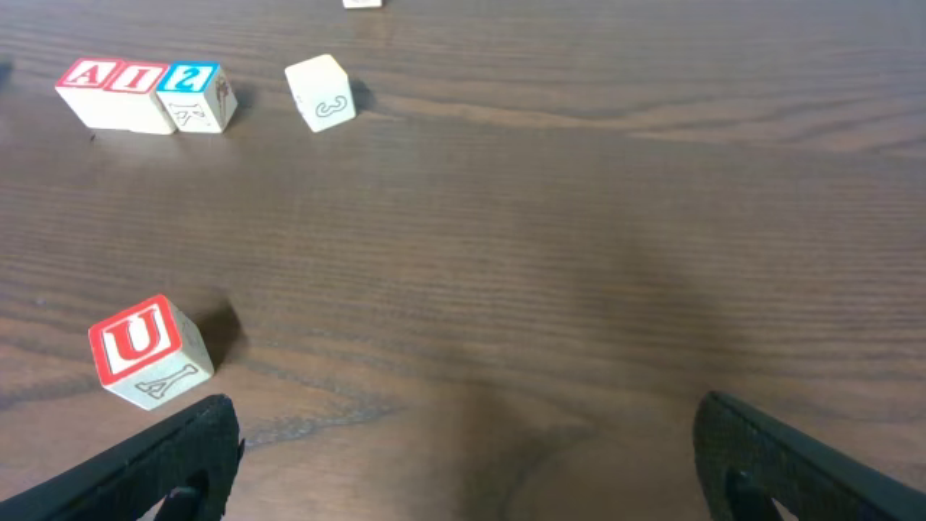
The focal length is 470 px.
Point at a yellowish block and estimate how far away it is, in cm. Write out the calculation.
Position in the image: (320, 91)
Opposite edges: (309, 58), (334, 124)
Apparent size = √((334 - 309)² + (124 - 58)²) = 71 px
Physical size ≈ 4.1 cm
Depth = focal length × physical size / apparent size = 470 × 4.1 / 71 = 27.1 cm
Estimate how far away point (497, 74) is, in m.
0.33
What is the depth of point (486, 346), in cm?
21.4
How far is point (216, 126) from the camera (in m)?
0.29
